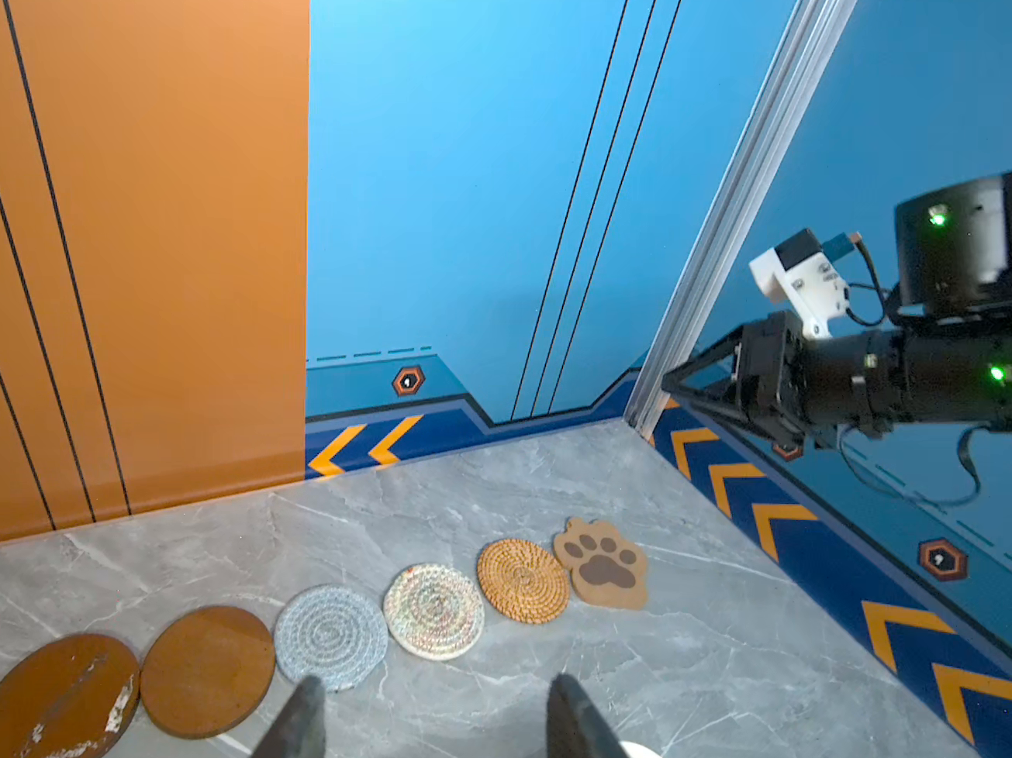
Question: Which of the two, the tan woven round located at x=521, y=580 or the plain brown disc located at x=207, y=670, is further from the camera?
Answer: the tan woven round

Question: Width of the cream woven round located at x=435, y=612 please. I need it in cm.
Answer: 10.4 cm

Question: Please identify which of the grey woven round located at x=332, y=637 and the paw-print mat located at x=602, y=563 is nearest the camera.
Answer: the grey woven round

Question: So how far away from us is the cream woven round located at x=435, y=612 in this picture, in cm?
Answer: 54.5 cm

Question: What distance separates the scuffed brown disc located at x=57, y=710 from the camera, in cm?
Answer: 41.6 cm

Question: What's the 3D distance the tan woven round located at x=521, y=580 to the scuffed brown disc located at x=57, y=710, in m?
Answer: 0.438 m

